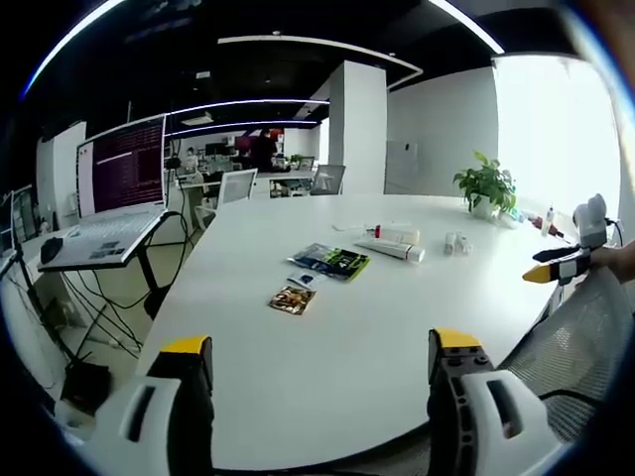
How far away from the viewer does the surface at (192, 234) sit?
[1] 1.67 meters [2] 3.38 meters [3] 2.38 meters [4] 4.81 meters
Answer: 3
What is the direct line distance between the surface at (239, 204) and the surface at (227, 301)?
[1] 0.37 meters [2] 0.80 meters
Answer: 2
depth of the surface at (361, 158)
[1] 2.93 meters [2] 1.41 meters [3] 0.68 meters
Answer: 1
the surface at (239, 204) further from lens than the surface at (192, 104)
[1] Yes [2] No
Answer: 2
how far away is the surface at (227, 301) from the camera in this shot
[1] 0.49 meters [2] 0.33 meters [3] 0.22 meters [4] 0.15 meters
Answer: 2
is the camera less than 4.8 meters away from the surface at (458, 115)
[1] Yes [2] No
Answer: 1
Is the separation between the surface at (400, 94) and the camera under 5 meters?
[1] Yes [2] No
Answer: 1
